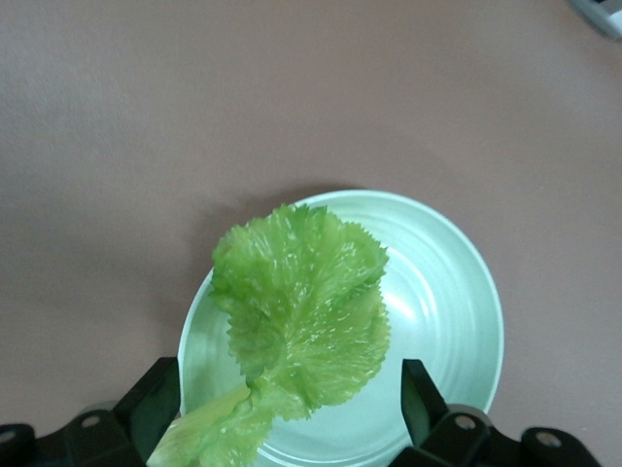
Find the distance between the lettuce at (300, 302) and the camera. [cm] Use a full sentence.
Relative to the camera, the lettuce at (300, 302) sits at a depth of 19.8cm.
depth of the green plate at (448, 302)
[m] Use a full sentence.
The camera is separated from the green plate at (448, 302) by 0.242m.
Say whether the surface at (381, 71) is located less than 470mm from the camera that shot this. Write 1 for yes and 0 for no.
1
